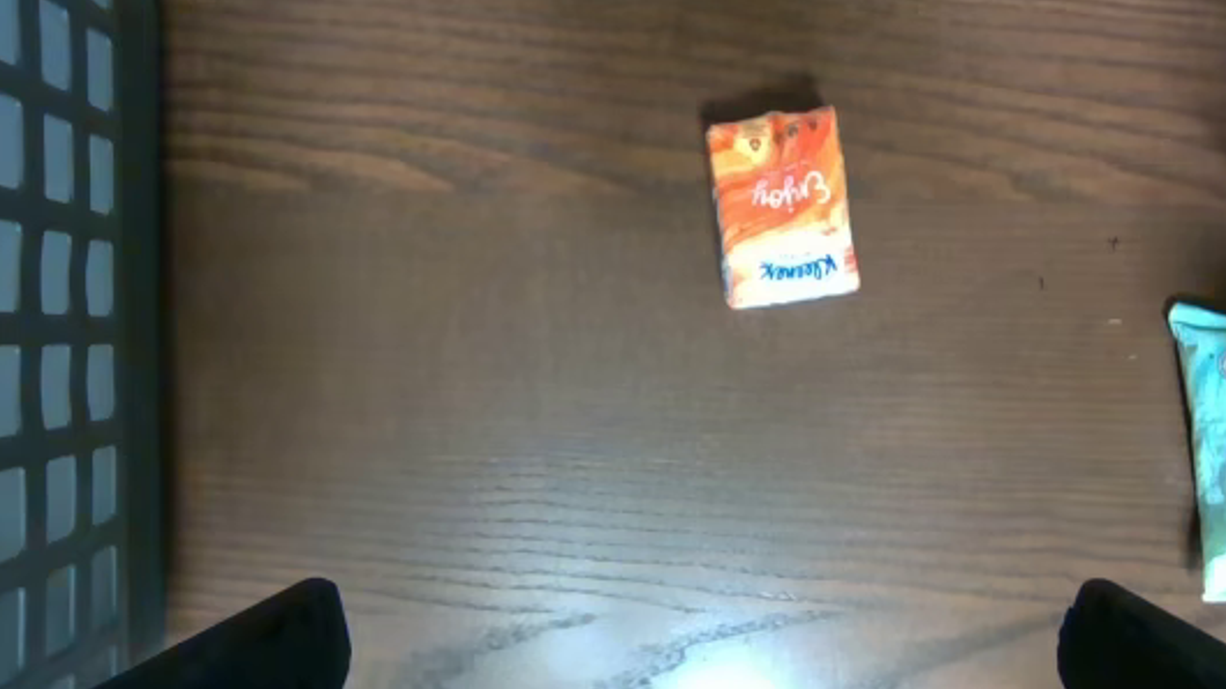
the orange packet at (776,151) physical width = 5 cm
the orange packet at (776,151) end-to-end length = 7 cm
